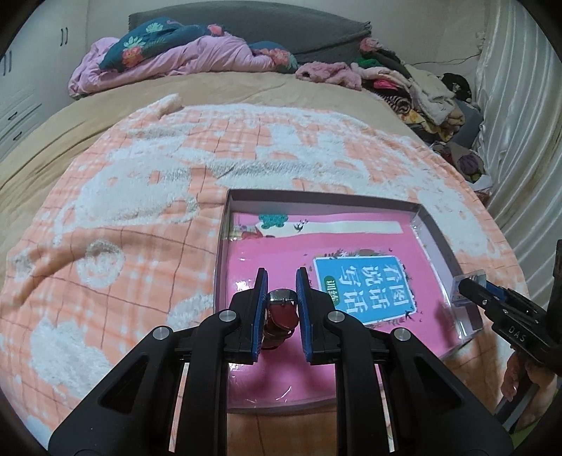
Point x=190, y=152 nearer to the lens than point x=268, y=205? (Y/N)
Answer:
N
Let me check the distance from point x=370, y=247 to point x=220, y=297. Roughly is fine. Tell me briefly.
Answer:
approx 8 inches
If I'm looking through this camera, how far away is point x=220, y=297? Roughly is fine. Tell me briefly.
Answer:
Roughly 7 inches.
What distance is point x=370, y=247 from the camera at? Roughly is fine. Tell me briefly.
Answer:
Roughly 11 inches from the viewpoint.
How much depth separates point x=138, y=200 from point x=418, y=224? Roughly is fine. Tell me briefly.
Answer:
About 2 inches further away.
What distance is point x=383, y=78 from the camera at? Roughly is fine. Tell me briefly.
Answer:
Looks like 44 inches.
